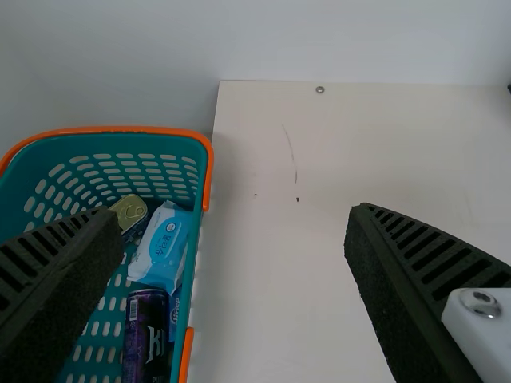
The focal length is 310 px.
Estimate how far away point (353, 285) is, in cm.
37.0
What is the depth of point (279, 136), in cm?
47.8
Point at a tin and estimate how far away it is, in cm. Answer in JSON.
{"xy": [130, 211], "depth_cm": 52.4}
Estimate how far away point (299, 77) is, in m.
0.525
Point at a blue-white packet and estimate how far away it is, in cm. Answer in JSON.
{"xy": [163, 247], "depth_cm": 49.0}
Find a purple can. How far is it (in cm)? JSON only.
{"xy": [146, 335], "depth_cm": 42.4}
